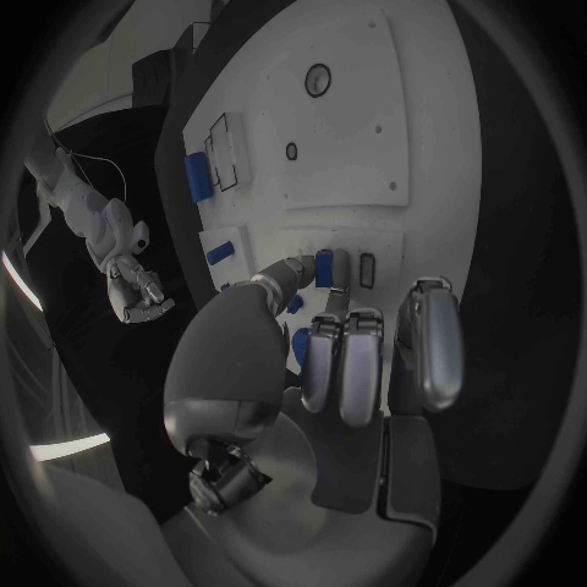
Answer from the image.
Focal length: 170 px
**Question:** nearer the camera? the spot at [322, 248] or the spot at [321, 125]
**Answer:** The spot at [321, 125].

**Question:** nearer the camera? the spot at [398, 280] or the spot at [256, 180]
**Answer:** The spot at [398, 280].

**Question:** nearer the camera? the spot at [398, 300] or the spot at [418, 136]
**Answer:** The spot at [418, 136].

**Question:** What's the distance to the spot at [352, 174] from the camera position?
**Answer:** 10.0 cm.

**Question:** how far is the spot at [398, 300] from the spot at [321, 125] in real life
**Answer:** 12.3 cm.

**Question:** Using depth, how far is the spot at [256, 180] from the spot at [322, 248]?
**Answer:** 10.0 cm.

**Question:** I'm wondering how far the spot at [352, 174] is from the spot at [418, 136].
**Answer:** 5.0 cm.

